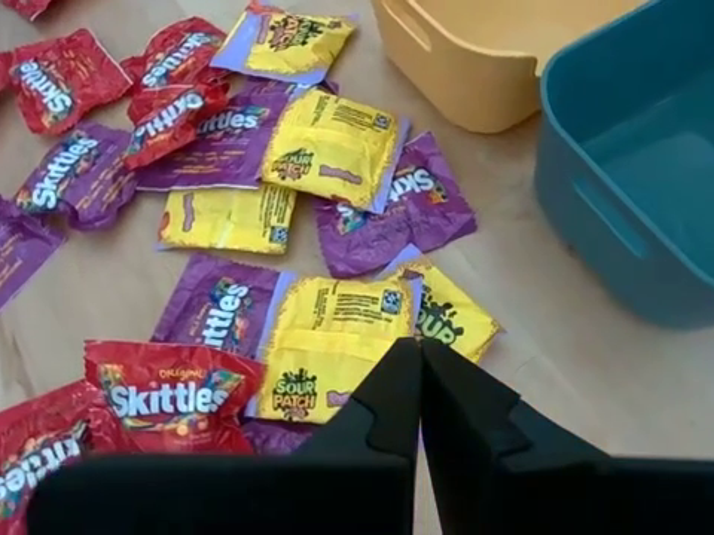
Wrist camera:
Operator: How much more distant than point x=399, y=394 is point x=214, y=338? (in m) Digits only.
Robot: 0.173
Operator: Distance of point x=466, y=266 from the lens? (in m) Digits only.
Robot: 0.264
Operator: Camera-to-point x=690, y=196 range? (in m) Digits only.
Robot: 0.264
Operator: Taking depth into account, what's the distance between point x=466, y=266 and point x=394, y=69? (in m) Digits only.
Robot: 0.151
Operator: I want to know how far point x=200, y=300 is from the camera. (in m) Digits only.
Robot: 0.263
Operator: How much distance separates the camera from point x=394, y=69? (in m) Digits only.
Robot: 0.326
